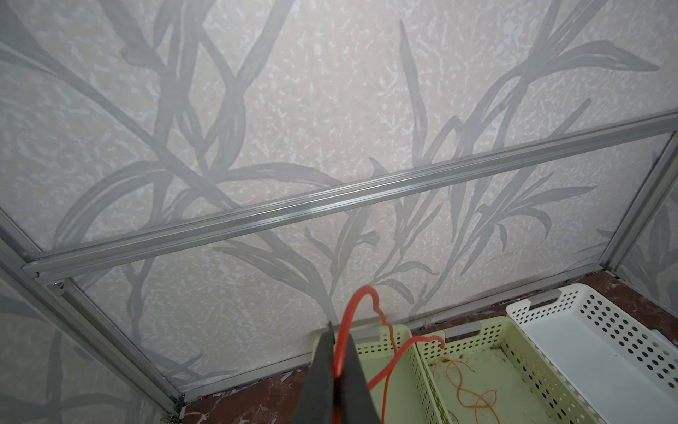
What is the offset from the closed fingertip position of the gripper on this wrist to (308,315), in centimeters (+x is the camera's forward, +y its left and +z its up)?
(44.4, 6.5, -17.0)

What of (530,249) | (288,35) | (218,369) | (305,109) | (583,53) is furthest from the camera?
(530,249)

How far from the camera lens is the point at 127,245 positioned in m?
0.330

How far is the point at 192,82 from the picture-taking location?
292mm

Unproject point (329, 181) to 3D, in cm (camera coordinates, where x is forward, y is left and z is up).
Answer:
(39.6, 1.4, 4.6)

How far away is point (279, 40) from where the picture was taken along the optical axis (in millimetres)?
293

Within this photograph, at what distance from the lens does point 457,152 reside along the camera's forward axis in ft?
1.406

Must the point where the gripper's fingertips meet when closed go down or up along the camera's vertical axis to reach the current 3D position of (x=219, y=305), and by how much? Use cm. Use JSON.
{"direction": "down", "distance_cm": 12.2}

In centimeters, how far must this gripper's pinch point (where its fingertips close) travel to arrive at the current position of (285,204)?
28.1

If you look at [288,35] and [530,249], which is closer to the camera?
[288,35]

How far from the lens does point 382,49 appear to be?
323 millimetres

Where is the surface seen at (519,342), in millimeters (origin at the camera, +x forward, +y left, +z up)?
(475, -365, -247)

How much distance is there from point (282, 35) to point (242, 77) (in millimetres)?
69

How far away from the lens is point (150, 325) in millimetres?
448

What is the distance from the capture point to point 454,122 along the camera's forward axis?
39.8 cm

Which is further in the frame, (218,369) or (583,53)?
(218,369)

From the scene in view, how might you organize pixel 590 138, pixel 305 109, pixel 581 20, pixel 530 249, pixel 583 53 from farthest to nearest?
pixel 530 249 > pixel 590 138 > pixel 583 53 > pixel 581 20 > pixel 305 109

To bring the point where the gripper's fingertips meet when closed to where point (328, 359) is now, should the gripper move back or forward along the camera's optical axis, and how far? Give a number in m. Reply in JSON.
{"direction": "back", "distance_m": 0.017}

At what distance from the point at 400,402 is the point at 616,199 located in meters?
0.696

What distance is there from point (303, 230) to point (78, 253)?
0.312m

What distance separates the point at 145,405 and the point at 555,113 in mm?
964

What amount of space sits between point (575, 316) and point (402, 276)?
42.2 centimetres

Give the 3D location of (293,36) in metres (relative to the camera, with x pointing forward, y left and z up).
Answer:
(0.294, 0.054, 0.202)

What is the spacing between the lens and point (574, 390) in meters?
0.390

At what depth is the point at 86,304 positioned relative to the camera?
385mm

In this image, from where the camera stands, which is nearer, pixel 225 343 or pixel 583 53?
pixel 583 53

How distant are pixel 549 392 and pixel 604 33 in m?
0.574
